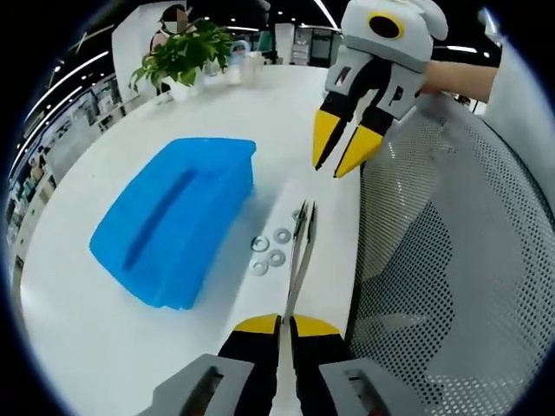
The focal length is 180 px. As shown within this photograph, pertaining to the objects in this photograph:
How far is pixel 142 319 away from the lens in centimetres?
11.5

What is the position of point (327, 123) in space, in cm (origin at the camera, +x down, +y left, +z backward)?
(-8.1, -3.2, -12.6)

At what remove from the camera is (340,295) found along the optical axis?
0.453 feet

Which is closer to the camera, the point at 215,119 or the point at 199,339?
the point at 199,339

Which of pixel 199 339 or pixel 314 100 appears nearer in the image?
pixel 199 339

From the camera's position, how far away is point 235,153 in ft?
0.60

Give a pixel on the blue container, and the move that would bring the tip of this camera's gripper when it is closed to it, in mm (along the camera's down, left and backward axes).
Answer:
(174, 222), offset (-62, 126, -58)

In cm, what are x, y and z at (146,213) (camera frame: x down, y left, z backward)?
(-1.4, 16.2, -16.7)

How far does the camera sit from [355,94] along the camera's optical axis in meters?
0.12

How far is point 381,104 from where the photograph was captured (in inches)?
4.23

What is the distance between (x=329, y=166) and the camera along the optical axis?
233 mm

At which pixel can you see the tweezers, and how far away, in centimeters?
(297, 261), 15.6 centimeters

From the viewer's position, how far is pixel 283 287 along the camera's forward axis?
0.468ft

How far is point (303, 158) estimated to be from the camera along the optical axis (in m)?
0.24

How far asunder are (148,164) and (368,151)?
22.2cm

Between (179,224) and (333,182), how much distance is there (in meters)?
0.18

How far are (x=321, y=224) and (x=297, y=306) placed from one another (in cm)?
8.2

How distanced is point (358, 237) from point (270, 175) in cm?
12.8
